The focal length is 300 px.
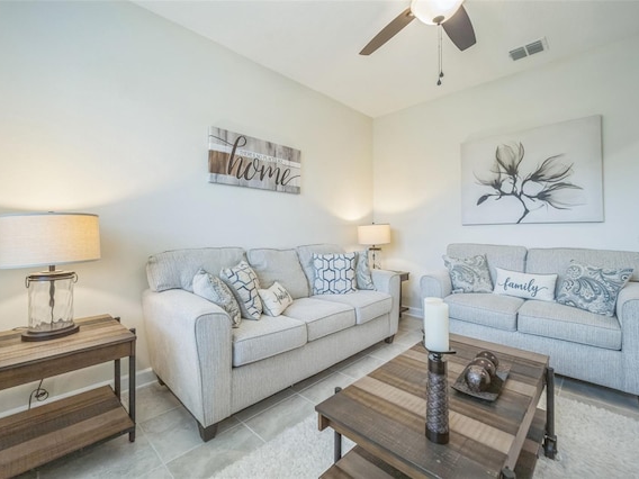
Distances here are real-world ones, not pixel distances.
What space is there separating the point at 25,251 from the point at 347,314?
192 cm

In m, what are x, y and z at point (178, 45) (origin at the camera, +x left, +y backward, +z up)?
(1.11, -2.35, 1.52)

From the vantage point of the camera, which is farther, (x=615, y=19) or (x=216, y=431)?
(x=615, y=19)

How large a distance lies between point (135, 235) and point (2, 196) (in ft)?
2.27

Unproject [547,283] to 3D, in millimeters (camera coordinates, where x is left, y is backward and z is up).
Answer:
(-1940, -2563, -379)

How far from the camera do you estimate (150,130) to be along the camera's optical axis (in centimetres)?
222

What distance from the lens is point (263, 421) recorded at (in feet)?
5.75

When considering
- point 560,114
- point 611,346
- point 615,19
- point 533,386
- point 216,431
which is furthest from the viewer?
point 560,114

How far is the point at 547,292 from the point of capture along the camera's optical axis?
8.31 ft

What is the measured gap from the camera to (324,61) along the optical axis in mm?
2844

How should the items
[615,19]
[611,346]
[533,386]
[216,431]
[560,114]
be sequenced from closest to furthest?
[533,386]
[216,431]
[611,346]
[615,19]
[560,114]

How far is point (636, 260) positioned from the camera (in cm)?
240

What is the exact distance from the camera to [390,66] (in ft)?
9.64

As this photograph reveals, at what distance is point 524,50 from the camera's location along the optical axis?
2.69m

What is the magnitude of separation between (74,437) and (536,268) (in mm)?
3482

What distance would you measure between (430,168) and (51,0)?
11.9 feet

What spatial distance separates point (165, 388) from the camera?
2134 mm

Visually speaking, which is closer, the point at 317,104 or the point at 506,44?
the point at 506,44

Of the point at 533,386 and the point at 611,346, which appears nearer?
the point at 533,386

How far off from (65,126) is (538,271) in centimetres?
382

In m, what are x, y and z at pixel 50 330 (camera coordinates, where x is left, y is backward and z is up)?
(1.39, -1.54, -0.47)

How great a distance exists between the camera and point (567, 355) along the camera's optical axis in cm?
210

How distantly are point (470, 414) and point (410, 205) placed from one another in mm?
3064
